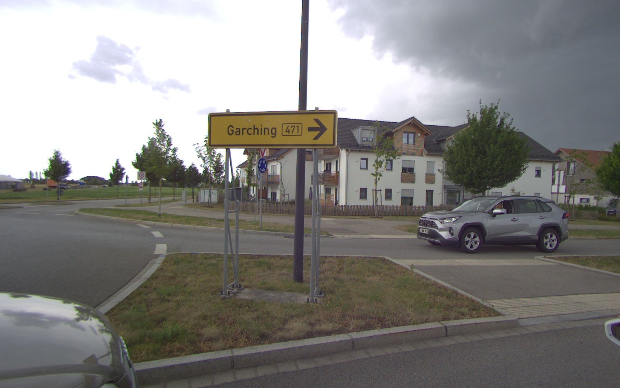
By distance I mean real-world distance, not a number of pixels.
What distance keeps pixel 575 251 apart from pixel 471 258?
3.44 metres

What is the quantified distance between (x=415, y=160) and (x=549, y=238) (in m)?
24.2

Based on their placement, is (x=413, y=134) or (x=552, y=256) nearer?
(x=552, y=256)

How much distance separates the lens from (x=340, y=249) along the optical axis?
8.30 metres

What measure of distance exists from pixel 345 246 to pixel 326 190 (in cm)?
2929

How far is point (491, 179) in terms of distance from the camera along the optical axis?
17.5 metres

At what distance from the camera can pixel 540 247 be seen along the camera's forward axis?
390 inches

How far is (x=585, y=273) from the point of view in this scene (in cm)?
636

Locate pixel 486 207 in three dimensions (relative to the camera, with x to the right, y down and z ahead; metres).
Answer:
(5.24, 0.33, 9.57)

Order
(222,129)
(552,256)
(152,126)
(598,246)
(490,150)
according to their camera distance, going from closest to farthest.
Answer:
(222,129)
(552,256)
(598,246)
(490,150)
(152,126)

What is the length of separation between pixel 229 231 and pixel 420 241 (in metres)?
6.63

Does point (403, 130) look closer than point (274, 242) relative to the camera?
No

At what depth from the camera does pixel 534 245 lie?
33.3 feet

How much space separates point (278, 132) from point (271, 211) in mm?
18336

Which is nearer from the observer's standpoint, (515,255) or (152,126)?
(515,255)

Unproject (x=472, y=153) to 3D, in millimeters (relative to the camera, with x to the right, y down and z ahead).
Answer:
(9038, -2348, 17936)

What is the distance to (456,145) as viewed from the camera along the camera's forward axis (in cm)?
1852

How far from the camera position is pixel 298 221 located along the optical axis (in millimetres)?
17135

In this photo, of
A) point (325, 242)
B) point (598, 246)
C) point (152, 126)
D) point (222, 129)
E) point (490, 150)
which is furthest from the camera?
point (152, 126)

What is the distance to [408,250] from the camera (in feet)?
28.5

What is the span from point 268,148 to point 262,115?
0.41 m

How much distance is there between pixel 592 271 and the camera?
6575 millimetres

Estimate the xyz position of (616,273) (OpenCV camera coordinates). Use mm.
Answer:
(6082, 1477, 6363)
